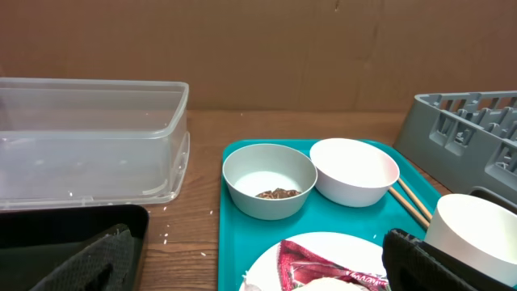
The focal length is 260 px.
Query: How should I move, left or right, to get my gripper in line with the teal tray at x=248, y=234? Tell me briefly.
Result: My answer: left.
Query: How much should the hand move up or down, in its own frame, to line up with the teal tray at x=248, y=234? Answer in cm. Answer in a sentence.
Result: For the arm to point straight at the teal tray at x=248, y=234, its up/down shift in the gripper frame is 15 cm down.
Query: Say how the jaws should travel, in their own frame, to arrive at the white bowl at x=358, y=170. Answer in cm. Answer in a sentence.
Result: The hand-frame displacement from the fingertips to the white bowl at x=358, y=170 is 15 cm right, 14 cm down and 27 cm forward.
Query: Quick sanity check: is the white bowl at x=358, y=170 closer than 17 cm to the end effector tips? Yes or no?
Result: No
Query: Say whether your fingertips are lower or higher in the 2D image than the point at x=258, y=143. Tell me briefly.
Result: In the 2D image, the fingertips appear lower than the point at x=258, y=143.
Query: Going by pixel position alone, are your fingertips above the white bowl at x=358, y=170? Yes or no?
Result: No.
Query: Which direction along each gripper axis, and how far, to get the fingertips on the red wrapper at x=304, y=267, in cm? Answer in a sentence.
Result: Move the gripper 4 cm right, 14 cm down and 10 cm forward.
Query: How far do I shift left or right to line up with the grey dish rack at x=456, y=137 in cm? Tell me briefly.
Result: Roughly 30 cm right.
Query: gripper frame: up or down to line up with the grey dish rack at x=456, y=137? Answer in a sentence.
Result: Move down.
